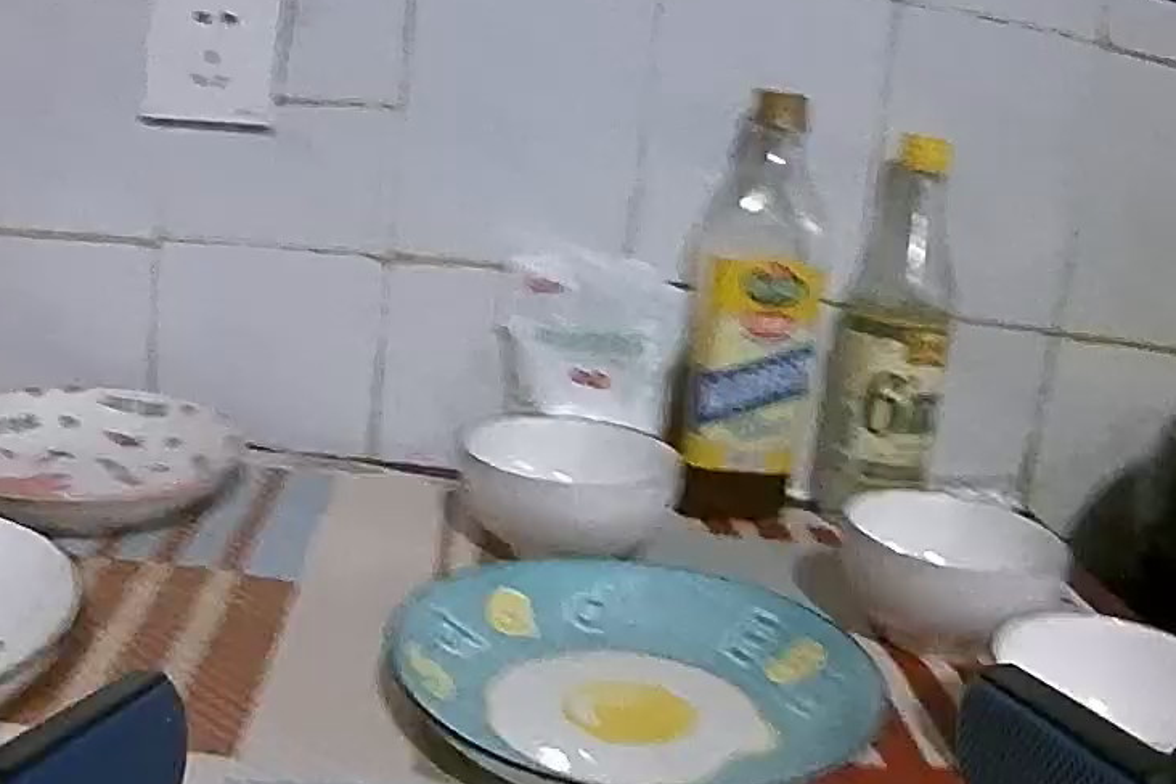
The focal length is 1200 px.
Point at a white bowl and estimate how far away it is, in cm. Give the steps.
Position in the image: (563, 489)
Edge pixels: (461, 486), (677, 486)
Size in the image = 677 - 461 = 216 px
Physical size ≈ 11.1 cm
Distance from the camera = focal length × physical size / size in the image = 1200 × 11.1 / 216 = 61.7 cm
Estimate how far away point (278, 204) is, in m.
0.739
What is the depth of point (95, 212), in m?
0.733
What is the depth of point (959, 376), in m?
0.791
